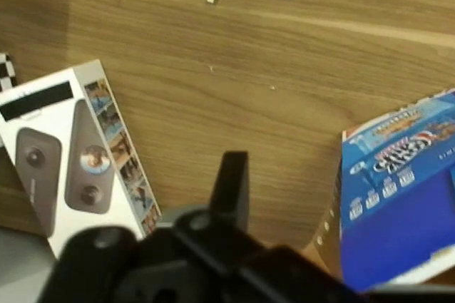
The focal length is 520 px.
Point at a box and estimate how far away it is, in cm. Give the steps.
Pixel: (56, 115)
Edge pixels: (23, 184), (131, 140)
Apparent size = √((131 − 23)² + (184 − 140)²) = 117 px
Physical size ≈ 12.2 cm
Distance = focal length × physical size ÷ apparent size = 520 × 12.2 ÷ 117 = 54.2 cm
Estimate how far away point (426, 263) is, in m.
0.256
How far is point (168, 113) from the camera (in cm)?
59.9
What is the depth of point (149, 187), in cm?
61.5
